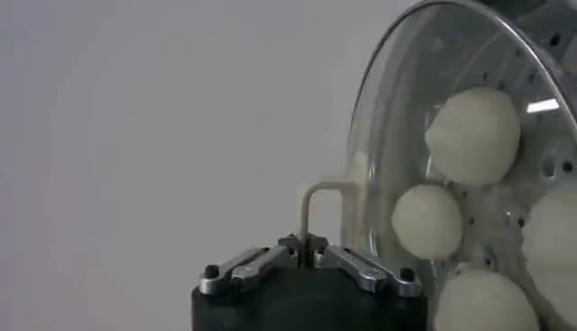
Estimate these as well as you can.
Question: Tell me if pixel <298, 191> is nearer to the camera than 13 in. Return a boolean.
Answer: false

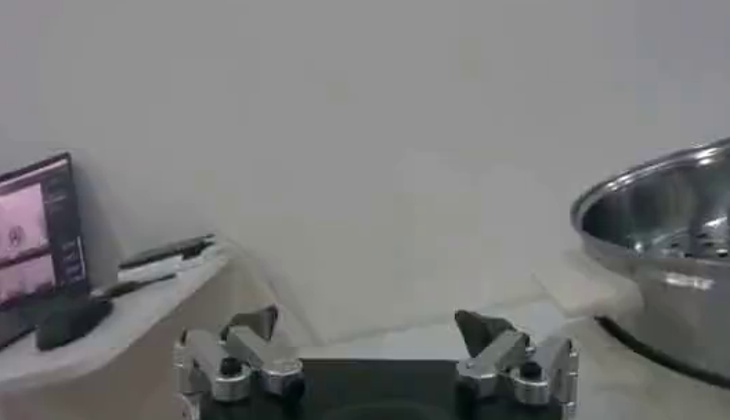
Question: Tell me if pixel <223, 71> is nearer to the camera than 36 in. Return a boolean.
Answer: true

